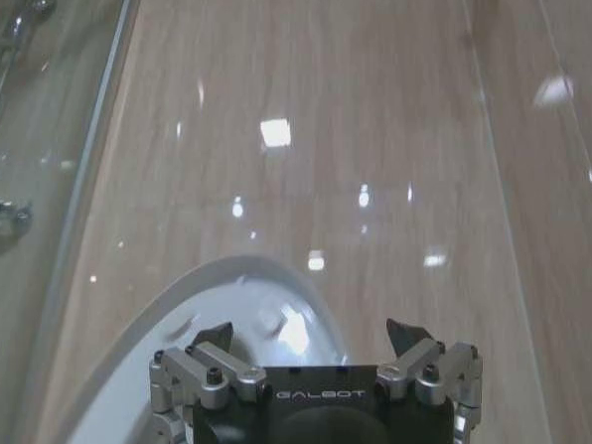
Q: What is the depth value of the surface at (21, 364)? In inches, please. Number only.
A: 28.9
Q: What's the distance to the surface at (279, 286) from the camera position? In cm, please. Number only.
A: 44.7
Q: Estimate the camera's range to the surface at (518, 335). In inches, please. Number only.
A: 21.5
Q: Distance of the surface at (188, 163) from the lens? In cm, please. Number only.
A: 89.3
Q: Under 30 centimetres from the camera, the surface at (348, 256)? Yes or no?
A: No.
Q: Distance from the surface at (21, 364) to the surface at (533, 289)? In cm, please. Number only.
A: 107.2
